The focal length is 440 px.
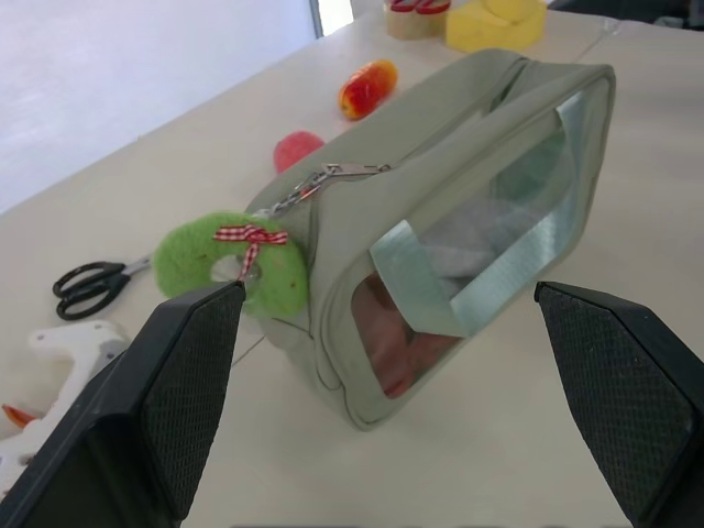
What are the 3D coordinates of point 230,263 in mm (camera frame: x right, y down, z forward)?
(-56, -1, 200)

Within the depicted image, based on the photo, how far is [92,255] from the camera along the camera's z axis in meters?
0.43

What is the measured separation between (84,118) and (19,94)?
0.09 metres

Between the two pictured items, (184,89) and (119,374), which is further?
(184,89)

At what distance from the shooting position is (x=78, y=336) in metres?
0.34

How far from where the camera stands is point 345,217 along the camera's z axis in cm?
19.5

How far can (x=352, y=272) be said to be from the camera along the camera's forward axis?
19.1 cm

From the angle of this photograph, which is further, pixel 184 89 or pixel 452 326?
pixel 184 89

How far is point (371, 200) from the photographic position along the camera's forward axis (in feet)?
0.65

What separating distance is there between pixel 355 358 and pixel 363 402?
0.132 feet

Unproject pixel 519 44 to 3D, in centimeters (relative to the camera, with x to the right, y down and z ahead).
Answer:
(23.2, -30.9, 59.6)

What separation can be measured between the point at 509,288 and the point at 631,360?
225 mm

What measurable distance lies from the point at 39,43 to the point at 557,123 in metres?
0.72

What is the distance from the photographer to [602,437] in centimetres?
7.7

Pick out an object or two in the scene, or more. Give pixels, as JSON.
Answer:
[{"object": "green pouch", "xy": [462, 210]}]

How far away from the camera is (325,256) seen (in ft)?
0.63

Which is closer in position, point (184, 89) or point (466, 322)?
point (466, 322)

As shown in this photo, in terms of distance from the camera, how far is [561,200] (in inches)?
11.35
